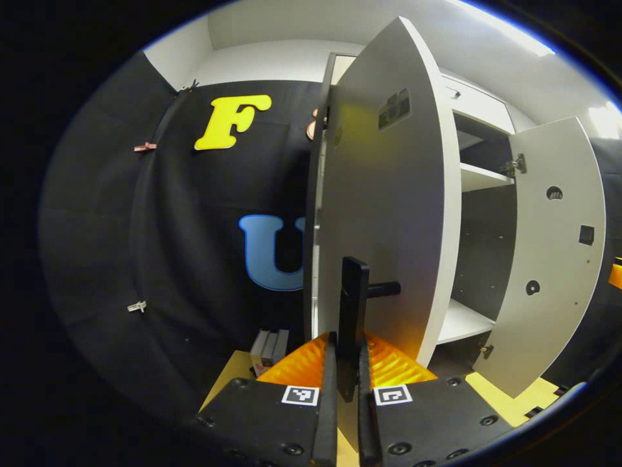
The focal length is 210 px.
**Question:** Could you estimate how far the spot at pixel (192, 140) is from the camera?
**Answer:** about 62.1 cm

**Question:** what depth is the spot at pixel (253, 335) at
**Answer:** about 64.4 cm

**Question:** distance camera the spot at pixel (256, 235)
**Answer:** about 64.8 cm

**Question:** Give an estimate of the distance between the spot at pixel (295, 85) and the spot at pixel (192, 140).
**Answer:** about 49.3 cm

